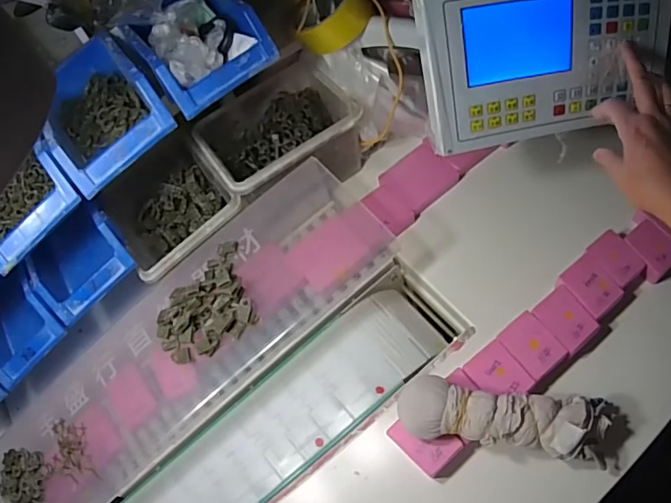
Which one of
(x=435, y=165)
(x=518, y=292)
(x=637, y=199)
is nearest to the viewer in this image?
(x=637, y=199)

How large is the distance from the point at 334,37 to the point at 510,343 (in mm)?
428

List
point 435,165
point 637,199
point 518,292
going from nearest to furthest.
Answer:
1. point 637,199
2. point 518,292
3. point 435,165

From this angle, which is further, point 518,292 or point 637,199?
point 518,292

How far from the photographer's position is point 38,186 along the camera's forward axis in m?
0.528

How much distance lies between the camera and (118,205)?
775mm

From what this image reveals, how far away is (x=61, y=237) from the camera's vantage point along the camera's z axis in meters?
0.708

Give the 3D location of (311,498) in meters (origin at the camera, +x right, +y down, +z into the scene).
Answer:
(-0.060, 0.505, 1.021)

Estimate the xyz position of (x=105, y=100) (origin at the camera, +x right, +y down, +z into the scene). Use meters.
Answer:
(-0.276, -0.178, 0.577)

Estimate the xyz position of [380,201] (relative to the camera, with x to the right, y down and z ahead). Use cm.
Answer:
(6.1, -6.8, 73.4)

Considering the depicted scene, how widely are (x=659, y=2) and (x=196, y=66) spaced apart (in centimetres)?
47.5

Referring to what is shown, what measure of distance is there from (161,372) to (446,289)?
39.0 centimetres

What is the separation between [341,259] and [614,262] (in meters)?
0.347

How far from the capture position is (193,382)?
2.168ft

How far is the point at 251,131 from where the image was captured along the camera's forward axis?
2.534 ft

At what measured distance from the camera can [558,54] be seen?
443 mm

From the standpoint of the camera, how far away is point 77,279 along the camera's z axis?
2.208 feet

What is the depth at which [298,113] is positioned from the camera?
29.35 inches

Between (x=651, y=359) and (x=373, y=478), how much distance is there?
2.180 feet

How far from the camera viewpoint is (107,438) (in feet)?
2.152

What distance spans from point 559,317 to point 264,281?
369mm

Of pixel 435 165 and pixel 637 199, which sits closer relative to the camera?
pixel 637 199
